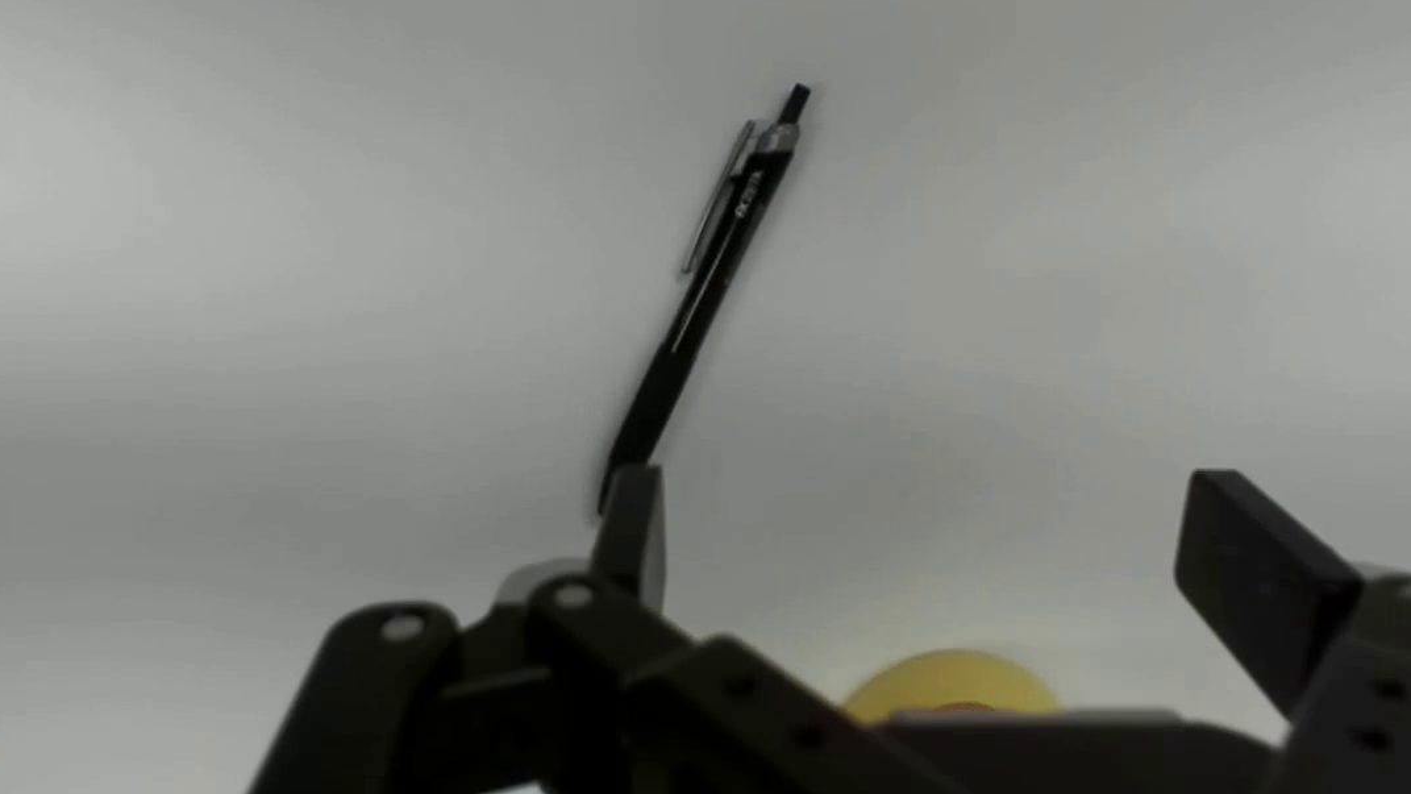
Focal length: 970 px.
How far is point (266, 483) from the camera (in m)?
0.296
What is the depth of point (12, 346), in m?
0.277
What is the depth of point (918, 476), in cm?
30.2
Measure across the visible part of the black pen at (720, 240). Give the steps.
Actual span ~ 13.6 cm
Endpoints: (597, 506), (791, 91)
Apparent span = sqrt((791 - 597)**2 + (506 - 91)**2) = 458 px
